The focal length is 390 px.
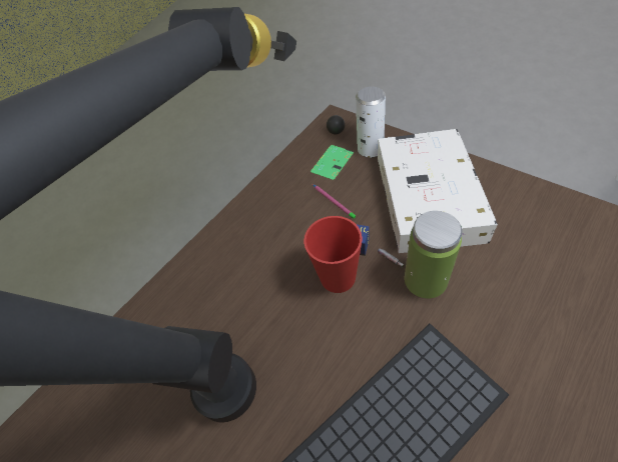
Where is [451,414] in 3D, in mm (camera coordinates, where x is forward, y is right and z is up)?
(491, 178, -229)

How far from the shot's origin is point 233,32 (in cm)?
42.5

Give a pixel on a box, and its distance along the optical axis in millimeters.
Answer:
(433, 185), 661 millimeters

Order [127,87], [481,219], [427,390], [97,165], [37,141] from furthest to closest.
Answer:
1. [97,165]
2. [481,219]
3. [427,390]
4. [127,87]
5. [37,141]

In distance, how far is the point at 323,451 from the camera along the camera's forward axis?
486 mm

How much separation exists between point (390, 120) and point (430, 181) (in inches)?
56.09

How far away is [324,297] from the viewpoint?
626 millimetres

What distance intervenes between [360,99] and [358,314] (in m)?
0.373

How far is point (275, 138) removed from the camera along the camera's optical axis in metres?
2.022

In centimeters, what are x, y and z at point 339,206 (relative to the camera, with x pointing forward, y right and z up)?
(72.3, 5.6, 4.6)

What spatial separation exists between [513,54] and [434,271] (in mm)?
2191

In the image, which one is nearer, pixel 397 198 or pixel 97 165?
pixel 397 198

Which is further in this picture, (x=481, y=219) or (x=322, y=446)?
(x=481, y=219)

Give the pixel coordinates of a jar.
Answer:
(432, 253)

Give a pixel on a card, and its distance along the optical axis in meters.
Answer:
(332, 162), 0.799 meters

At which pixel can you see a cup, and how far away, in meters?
(335, 247), 0.626 meters

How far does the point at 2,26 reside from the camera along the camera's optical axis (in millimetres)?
2142

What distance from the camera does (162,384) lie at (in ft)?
1.424

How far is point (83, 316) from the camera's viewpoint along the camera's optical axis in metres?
0.263

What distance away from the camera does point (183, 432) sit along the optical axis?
1.757ft

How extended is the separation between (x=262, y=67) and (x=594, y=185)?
73.52 inches
